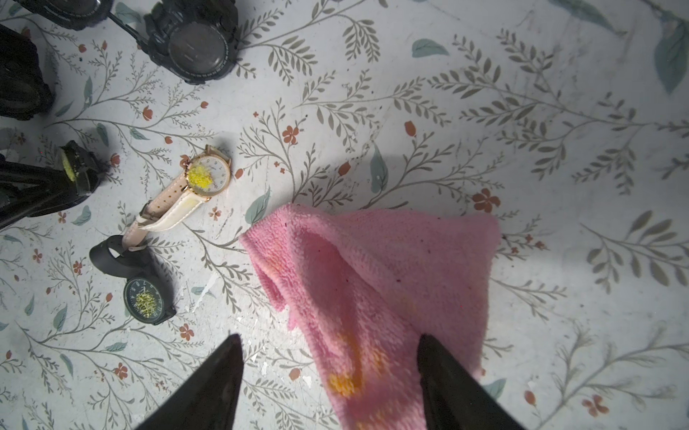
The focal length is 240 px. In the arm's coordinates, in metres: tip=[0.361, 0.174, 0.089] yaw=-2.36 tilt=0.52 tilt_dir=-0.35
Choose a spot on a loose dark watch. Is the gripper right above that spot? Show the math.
Loose dark watch: pixel (145, 299)
Spot straight below the gripper: (343, 330)
Gap right in the image ≈ -0.181 m
Gap up in the image ≈ -0.020 m (measured parallel to the ground, though from here the point appears above the landing spot)
Image right, in the arm's axes = (cos(yaw), sin(yaw)) = (cos(-2.36), sin(-2.36)) = (-0.710, -0.704)
Image up, in the arm's axes = (-sin(yaw), cos(yaw)) = (0.704, -0.710)
Move = gap right × image right + gap up × image up = -0.181 × (-0.710, -0.704) + (-0.020) × (0.704, -0.710) = (0.114, 0.142) m
New position = tip + move = (0.361, 0.174) + (0.114, 0.142) = (0.475, 0.316) m
Distance to move = √(0.114² + 0.142²) = 0.182 m
Lined up (within 0.02 m)? 0.182 ≥ 0.02, so no
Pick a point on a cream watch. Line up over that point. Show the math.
Cream watch: pixel (208, 175)
Spot straight below the gripper: (343, 330)
Gap right in the image ≈ -0.113 m
Gap up in the image ≈ 0.075 m
Image right, in the arm's axes = (cos(yaw), sin(yaw)) = (cos(-2.36), sin(-2.36)) = (-0.710, -0.704)
Image up, in the arm's axes = (-sin(yaw), cos(yaw)) = (0.704, -0.710)
Move = gap right × image right + gap up × image up = -0.113 × (-0.710, -0.704) + 0.075 × (0.704, -0.710) = (0.133, 0.026) m
New position = tip + move = (0.361, 0.174) + (0.133, 0.026) = (0.494, 0.200) m
Distance to move = √(0.133² + 0.026²) = 0.136 m
Already lined up (within 0.02 m)? 0.136 ≥ 0.02, so no
